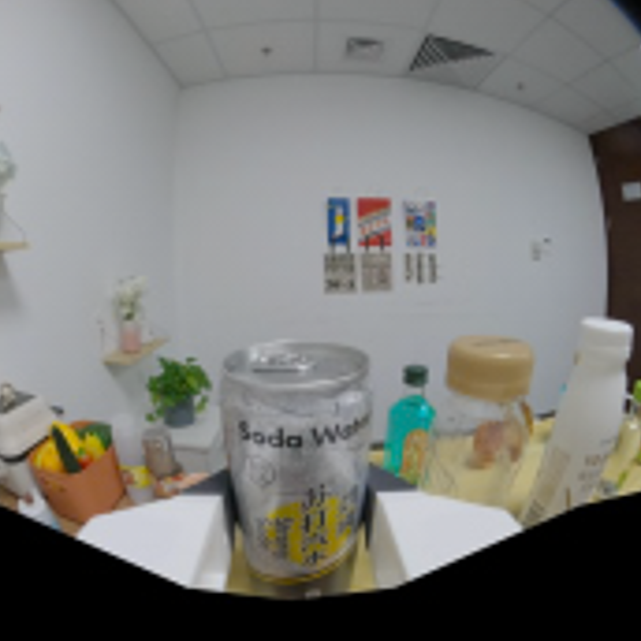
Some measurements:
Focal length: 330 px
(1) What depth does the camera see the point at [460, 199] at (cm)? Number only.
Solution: 186
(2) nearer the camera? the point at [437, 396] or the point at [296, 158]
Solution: point at [296, 158]
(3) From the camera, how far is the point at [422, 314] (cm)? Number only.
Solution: 196
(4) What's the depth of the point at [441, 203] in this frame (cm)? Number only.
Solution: 185
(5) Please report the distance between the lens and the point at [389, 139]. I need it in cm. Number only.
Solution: 178
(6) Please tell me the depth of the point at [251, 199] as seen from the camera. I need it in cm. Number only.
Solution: 181
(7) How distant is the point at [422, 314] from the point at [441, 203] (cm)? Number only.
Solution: 71
